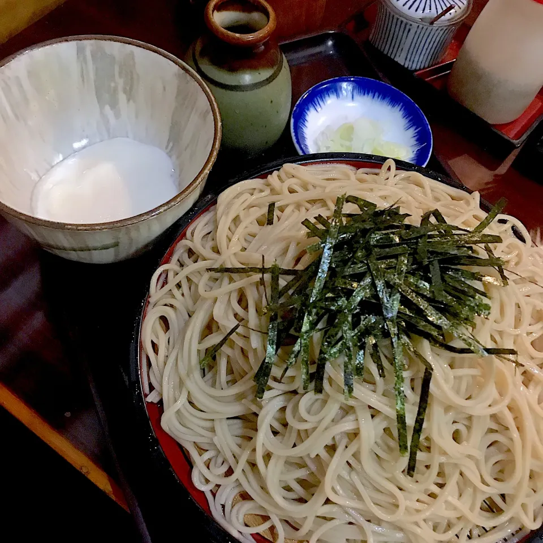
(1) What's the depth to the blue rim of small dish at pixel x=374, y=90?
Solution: It's 46.0 cm away.
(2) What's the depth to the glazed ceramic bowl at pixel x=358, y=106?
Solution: It's 46.3 cm away.
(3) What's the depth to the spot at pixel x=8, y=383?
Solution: It's 36.3 cm away.
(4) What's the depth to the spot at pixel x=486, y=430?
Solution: It's 32.5 cm away.
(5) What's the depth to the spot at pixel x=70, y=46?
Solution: It's 37.5 cm away.
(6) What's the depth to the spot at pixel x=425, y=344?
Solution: It's 31.9 cm away.
